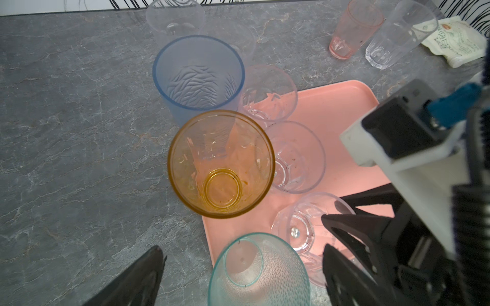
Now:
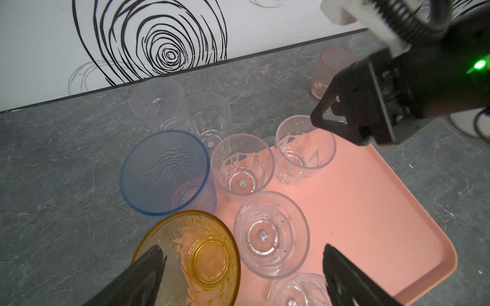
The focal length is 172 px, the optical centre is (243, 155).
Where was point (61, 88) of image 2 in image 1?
[56, 3]
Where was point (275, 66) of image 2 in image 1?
[295, 16]
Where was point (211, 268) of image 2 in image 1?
[222, 195]
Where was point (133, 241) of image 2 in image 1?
[145, 165]
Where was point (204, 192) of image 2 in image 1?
[238, 99]
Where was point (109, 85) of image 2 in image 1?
[111, 7]
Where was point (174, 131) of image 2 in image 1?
[207, 38]
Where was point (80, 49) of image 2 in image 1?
out of view
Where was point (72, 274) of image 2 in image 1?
[83, 187]
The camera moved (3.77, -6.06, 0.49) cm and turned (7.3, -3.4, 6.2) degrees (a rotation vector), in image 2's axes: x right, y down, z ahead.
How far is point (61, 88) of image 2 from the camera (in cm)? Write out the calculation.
In image 1: (56, 3)
Lens distortion: small, but non-square pixels can throw off triangulation
Depth by eye ~ 40.5 cm
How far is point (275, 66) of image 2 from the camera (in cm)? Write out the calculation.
In image 1: (295, 16)
Lens distortion: small, but non-square pixels can throw off triangulation
Depth by eye ~ 44.9 cm
